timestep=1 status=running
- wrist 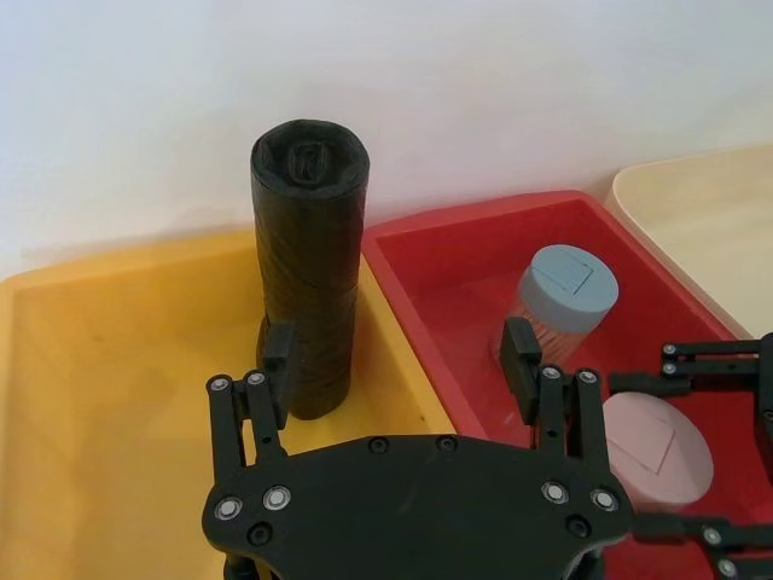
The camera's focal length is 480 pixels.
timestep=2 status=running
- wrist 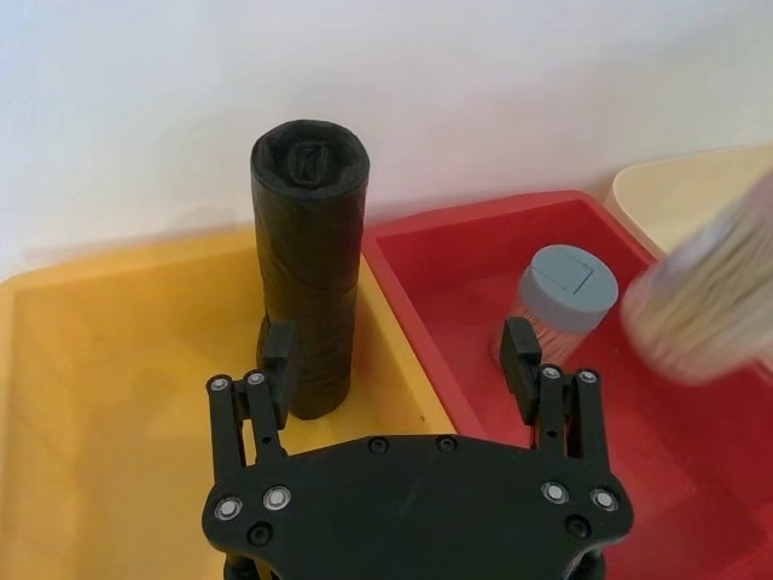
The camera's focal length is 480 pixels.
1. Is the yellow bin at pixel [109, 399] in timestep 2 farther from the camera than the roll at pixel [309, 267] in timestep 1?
Yes
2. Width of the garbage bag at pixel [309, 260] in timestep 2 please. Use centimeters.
4.1 centimeters
